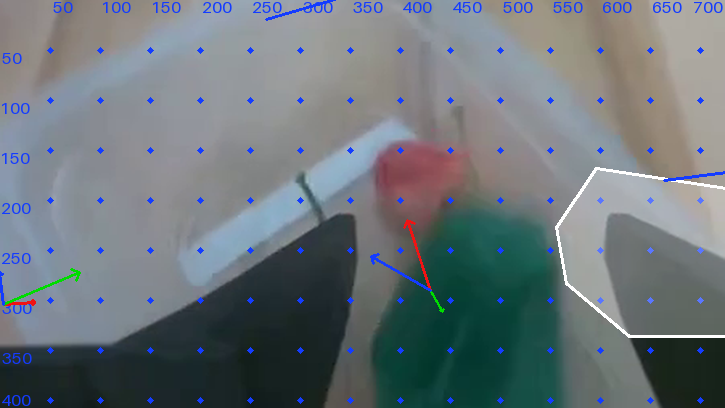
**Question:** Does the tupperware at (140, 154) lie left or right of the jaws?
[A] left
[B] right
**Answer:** A

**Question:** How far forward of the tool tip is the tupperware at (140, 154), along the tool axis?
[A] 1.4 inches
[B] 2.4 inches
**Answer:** B

